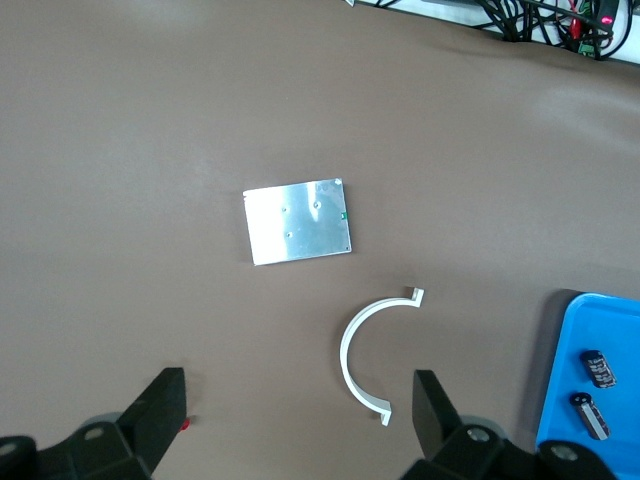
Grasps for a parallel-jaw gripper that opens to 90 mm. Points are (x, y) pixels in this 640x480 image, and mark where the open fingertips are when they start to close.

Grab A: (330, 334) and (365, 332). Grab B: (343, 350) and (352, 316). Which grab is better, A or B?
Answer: A

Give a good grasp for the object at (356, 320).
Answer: [[333, 338], [354, 343]]

